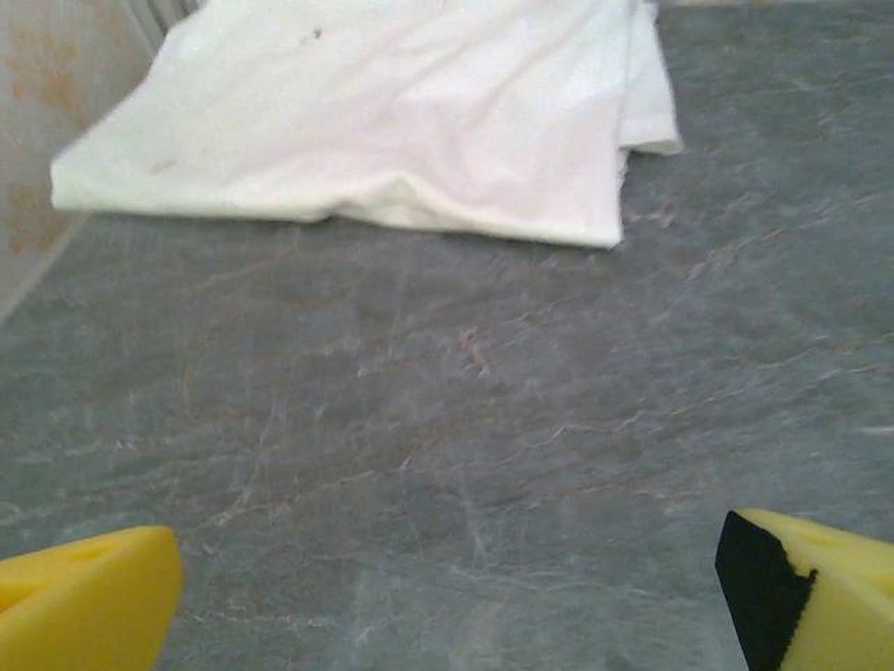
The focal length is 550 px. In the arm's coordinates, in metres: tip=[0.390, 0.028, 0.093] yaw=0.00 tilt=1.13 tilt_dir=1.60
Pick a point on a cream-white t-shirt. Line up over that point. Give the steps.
Cream-white t-shirt: at (407, 113)
Where the gripper would land: (470, 635)
Offset right in the image ≈ -0.024 m
Offset up in the image ≈ 0.242 m
Image right, in the arm's axes = (cos(yaw), sin(yaw)) = (cos(0.00), sin(0.00)) = (1.000, 0.000)
Image up, in the arm's axes = (-sin(yaw), cos(yaw)) = (0.000, 1.000)
Move = offset right · image right + offset up · image up = -0.024 · (1.000, 0.000) + 0.242 · (0.000, 1.000) = (-0.024, 0.242) m
Target = tip + move = (0.390, 0.028) + (-0.024, 0.242) = (0.366, 0.270) m
Length of the move = √((-0.024)² + 0.242²) = 0.243 m
Lined up before moving (within 0.02 m)? 0.243 ≥ 0.02, so no
